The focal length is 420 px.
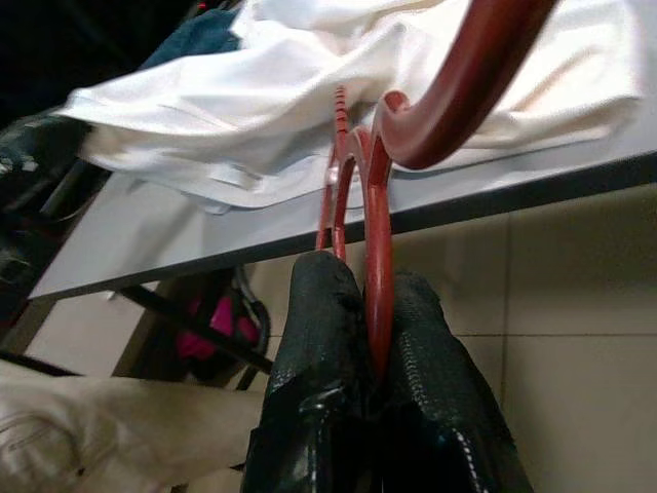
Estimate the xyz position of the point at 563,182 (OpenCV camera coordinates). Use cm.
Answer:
(9.9, -2.5, 17.6)

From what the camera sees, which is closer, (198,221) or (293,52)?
(293,52)

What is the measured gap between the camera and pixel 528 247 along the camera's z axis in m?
0.93

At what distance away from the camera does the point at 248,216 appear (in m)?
0.30

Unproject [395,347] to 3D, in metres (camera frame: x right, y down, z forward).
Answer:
(0.010, 0.017, 0.065)

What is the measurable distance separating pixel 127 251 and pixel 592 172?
40.3 cm

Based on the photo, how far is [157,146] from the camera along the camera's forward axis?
25.6cm

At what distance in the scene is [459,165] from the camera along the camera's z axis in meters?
0.21

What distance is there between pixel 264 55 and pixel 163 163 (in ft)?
0.31

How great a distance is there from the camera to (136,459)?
1.732ft

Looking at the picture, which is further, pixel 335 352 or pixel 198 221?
pixel 198 221

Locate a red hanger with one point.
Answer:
(452, 98)

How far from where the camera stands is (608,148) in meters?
0.17

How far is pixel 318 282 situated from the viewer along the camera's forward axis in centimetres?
7.3

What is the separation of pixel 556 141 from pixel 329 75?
0.11 meters

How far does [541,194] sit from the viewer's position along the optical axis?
18.5 centimetres

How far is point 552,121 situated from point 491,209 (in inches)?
1.83

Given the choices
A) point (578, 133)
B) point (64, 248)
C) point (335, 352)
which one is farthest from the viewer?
point (64, 248)
